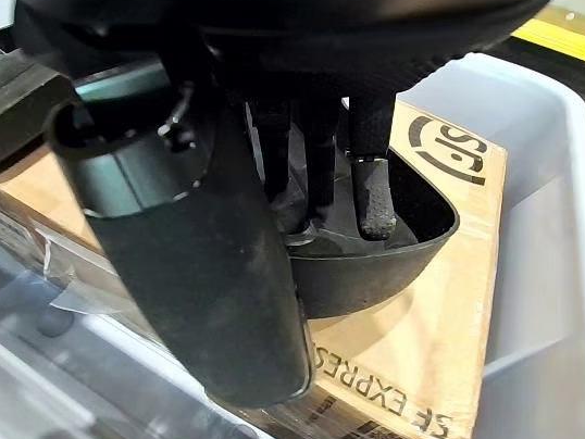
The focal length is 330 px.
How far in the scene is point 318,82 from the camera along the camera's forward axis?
7.0cm

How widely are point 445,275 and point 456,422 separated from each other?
0.243 ft

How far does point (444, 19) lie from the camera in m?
0.046

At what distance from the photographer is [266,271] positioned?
0.071 metres

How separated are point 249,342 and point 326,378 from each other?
8.2 cm

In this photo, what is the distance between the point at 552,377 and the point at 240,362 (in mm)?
133

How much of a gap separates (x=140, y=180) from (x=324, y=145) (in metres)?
0.092

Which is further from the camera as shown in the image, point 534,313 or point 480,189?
point 480,189

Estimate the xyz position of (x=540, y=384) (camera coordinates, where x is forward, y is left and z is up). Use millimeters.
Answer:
(136, -103, -68)

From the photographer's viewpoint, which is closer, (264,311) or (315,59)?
(315,59)

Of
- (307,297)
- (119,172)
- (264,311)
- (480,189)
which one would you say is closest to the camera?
(119,172)

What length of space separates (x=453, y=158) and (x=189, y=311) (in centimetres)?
24.5

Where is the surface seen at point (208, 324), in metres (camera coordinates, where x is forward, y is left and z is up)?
(0.070, 0.018, -0.022)

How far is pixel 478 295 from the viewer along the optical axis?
18.3 cm

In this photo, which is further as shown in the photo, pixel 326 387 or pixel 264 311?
pixel 326 387

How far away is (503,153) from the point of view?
26.6 cm

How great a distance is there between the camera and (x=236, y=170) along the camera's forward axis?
0.061m

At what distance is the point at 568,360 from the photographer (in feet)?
0.438

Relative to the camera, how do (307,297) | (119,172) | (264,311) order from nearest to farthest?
(119,172) < (264,311) < (307,297)

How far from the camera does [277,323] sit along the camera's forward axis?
0.080 metres

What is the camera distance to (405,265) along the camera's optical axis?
4.59 inches

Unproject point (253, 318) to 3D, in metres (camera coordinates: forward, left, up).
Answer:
(0.074, 0.009, -0.022)

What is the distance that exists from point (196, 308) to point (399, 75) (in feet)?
0.198
